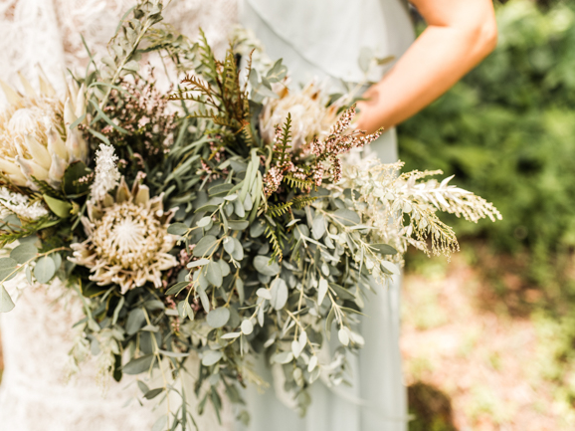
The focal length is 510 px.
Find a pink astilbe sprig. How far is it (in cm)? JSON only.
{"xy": [316, 150], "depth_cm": 57.6}
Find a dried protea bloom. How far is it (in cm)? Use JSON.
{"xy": [27, 134], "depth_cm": 56.2}
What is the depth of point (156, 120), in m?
0.640
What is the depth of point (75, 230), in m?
0.639
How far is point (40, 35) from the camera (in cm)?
72.5
